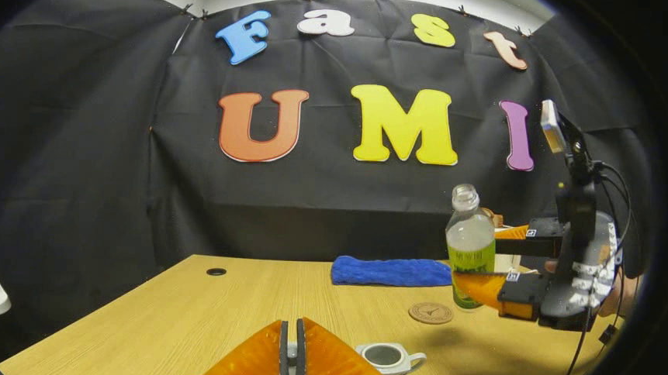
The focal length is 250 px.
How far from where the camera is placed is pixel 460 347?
0.264 metres

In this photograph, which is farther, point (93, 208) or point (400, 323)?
point (93, 208)

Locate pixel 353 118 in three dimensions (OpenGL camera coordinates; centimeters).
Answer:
(6.8, 25.3, -76.8)

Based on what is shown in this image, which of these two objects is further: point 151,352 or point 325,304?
point 325,304

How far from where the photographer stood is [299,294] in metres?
0.474

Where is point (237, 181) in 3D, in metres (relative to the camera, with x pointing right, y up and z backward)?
(-0.299, 0.026, -0.737)

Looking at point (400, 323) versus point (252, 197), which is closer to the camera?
point (400, 323)

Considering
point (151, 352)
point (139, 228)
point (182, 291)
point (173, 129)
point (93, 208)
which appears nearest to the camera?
point (151, 352)

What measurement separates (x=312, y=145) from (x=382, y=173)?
23.5 centimetres

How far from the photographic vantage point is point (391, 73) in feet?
2.558

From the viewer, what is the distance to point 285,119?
77.4 cm

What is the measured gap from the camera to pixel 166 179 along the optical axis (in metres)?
0.722

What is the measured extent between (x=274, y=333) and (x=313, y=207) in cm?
62.0

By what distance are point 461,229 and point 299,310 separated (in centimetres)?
32.2

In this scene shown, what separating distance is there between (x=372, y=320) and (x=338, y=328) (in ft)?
0.221

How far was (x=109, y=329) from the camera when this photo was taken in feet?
0.628

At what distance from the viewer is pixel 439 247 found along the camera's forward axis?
0.738 metres

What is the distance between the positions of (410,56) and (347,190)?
0.646 meters

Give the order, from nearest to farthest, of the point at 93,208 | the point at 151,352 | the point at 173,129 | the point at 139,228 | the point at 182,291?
the point at 151,352, the point at 182,291, the point at 93,208, the point at 139,228, the point at 173,129

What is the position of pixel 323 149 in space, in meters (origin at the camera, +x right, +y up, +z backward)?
(-0.028, 0.135, -0.759)

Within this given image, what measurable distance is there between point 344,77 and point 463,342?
86.9 centimetres

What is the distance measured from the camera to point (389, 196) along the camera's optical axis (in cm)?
73.3

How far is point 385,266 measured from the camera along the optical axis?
62.4 cm
